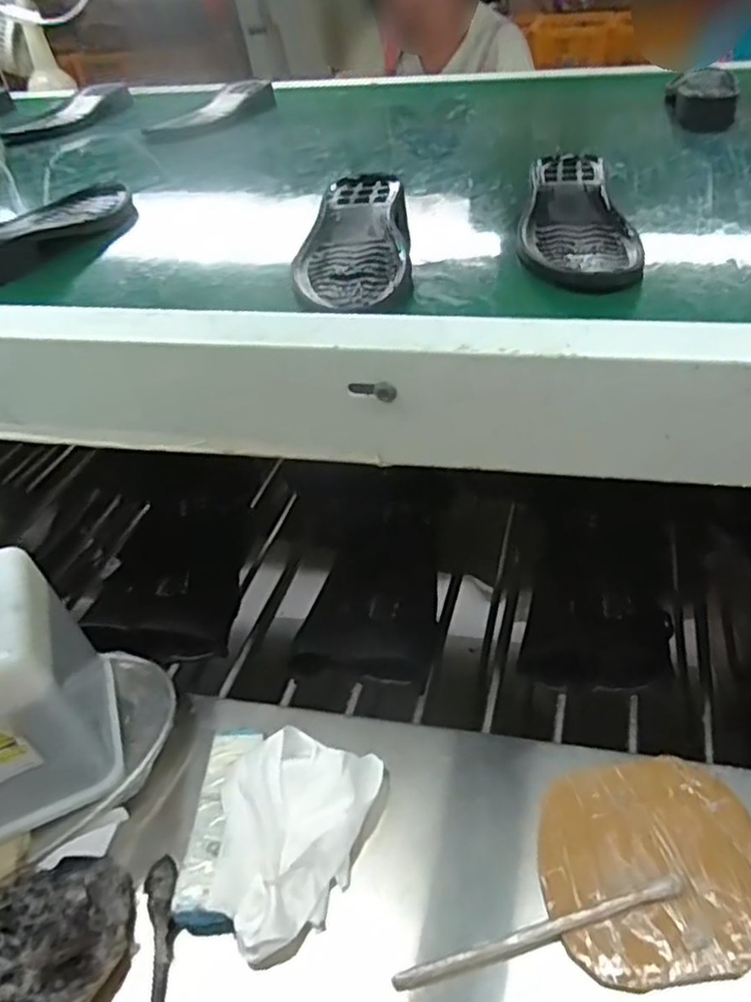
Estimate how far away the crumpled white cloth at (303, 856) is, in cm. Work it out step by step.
Edge pixels: (324, 744), (248, 964)
Actual size ≈ 16.6 cm
Apparent size = √((324 − 248)² + (964 − 744)²) = 233 px
Focal length ≈ 670 px
Distance from the camera = focal length × actual size ÷ apparent size = 670 × 16.6 ÷ 233 = 47.7 cm
